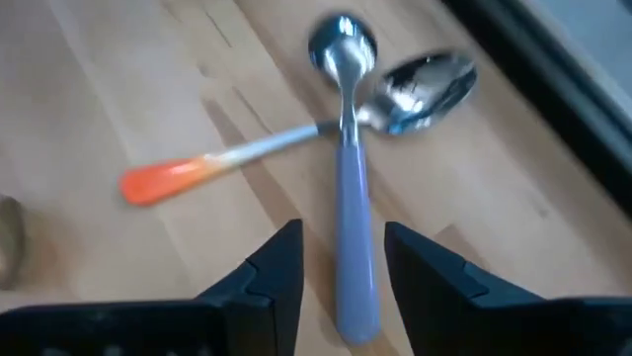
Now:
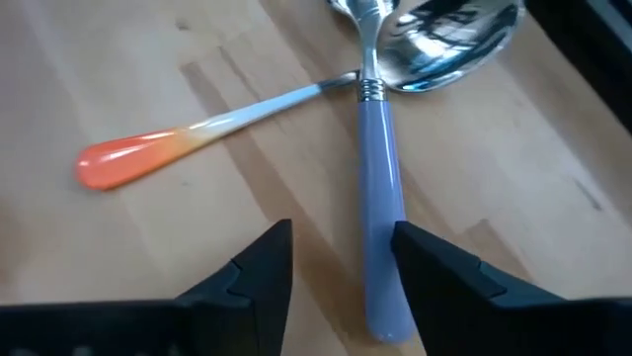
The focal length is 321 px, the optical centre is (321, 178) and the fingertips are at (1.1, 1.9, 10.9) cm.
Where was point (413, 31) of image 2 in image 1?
[391, 87]
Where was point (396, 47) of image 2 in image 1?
[377, 100]
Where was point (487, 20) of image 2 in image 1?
[449, 82]
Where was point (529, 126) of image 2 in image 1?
[492, 154]
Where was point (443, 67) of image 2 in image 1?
[416, 116]
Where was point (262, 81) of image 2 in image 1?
[270, 118]
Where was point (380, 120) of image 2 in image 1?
[355, 161]
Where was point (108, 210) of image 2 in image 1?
[146, 222]
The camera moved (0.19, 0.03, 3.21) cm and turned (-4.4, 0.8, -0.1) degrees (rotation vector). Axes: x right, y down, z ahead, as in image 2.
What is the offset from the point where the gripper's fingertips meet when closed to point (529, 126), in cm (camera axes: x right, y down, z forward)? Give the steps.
Same point in image 1: (492, 154)
Lens distortion: small
Corrected for the turn = (492, 154) rotated by (4.4, -0.8, 0.1) degrees = (488, 130)
Shift in x = 488 - 529 = -41 px
Pixels from centre = 488 - 321 = 167 px
Depth = (focal length * move right - pixels from centre * move ahead) / shift = (321 * 0.19 - 167 * 3.21) / (-41) = (60.99 - 536.07) / (-41) = -475.08 / (-41) = 11.6 cm
Right of the camera = (x - centre x) * depth / focal length = (529 - 321) * 11.6 / 321 = 7.5 cm
Down from the camera = (y - centre y) * depth / focal length = (126 - 178) * 11.6 / 321 = -1.9 cm
Offset = (right, down, depth) - fingertips = (7.5, -1.9, 11.6) - (1.1, 1.9, 10.9) = (6.4, -3.8, 0.7) cm
Would closing now pinch that exact spot? no
